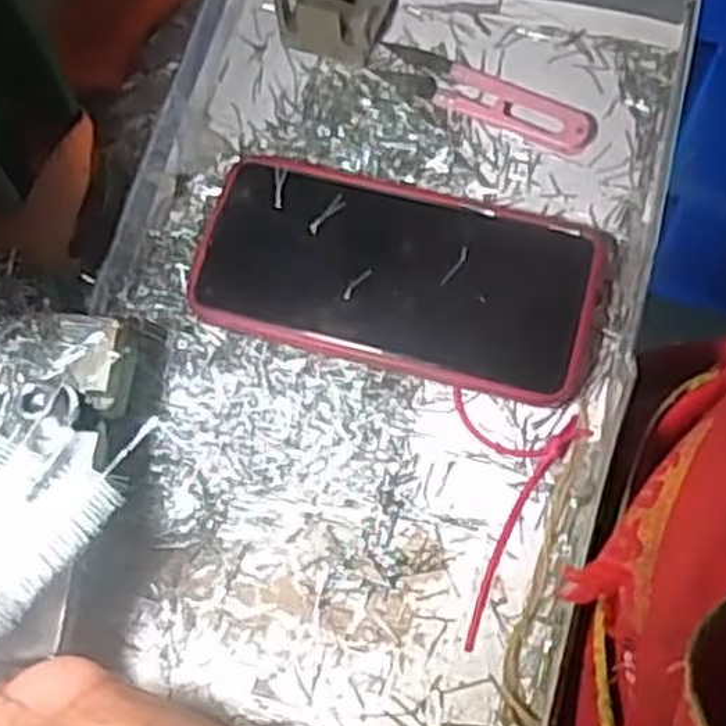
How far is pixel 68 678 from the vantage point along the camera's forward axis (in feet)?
0.873

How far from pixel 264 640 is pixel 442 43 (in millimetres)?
276

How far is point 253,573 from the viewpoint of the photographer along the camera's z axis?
1.214 ft

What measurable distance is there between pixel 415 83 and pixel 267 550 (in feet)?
0.716

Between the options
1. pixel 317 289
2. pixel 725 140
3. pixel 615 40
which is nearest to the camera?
pixel 317 289

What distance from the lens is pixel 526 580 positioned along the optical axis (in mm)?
362

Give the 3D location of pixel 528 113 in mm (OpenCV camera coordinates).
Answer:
(73, -111, 430)

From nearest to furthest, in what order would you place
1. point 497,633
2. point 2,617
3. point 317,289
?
point 2,617
point 497,633
point 317,289

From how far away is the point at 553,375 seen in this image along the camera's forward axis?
0.371 meters

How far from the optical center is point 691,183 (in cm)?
86.2

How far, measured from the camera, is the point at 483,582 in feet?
1.191

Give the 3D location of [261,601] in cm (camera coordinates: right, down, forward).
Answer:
(-3.9, 9.2, 36.6)

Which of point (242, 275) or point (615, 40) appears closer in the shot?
point (242, 275)

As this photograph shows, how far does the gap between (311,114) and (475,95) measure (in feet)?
0.243

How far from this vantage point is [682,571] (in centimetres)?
28.2

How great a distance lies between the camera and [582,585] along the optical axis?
1.032ft

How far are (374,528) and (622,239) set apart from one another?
16.1 cm

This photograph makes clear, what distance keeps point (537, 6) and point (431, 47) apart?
0.051 metres

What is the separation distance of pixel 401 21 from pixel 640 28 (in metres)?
0.108

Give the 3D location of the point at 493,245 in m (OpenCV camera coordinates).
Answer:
(0.053, -0.048, 0.390)

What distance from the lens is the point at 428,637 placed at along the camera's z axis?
357mm

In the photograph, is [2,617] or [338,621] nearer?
[2,617]
